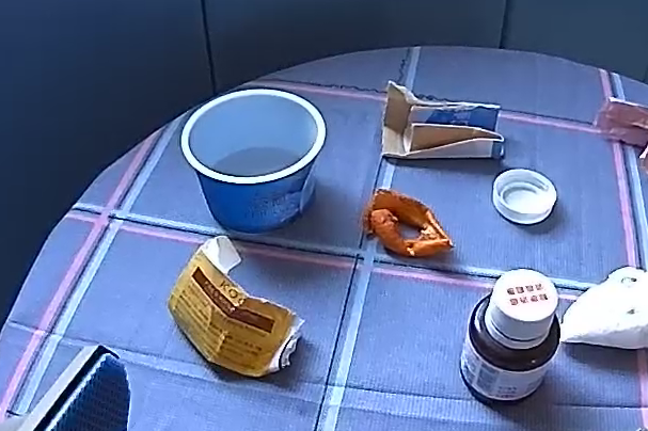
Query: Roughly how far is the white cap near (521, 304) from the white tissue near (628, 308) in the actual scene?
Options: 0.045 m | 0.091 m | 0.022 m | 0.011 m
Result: 0.091 m
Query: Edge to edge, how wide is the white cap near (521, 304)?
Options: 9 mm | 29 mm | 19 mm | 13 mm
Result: 29 mm
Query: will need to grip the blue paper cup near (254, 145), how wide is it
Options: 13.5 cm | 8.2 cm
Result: 8.2 cm
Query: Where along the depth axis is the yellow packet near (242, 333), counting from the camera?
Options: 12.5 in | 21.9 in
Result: 12.5 in
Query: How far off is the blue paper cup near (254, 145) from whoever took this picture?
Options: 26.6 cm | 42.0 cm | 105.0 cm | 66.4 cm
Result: 42.0 cm
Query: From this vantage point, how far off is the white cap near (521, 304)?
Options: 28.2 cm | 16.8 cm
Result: 28.2 cm
